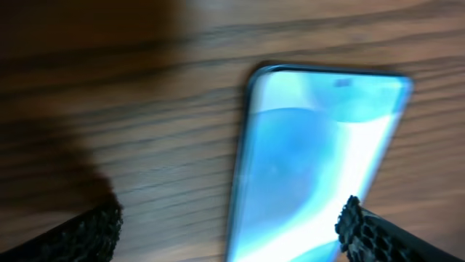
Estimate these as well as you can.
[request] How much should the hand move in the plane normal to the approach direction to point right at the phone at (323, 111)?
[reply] right: 3.9 centimetres, up: 3.6 centimetres
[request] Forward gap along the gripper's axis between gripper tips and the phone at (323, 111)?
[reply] 2.2 centimetres
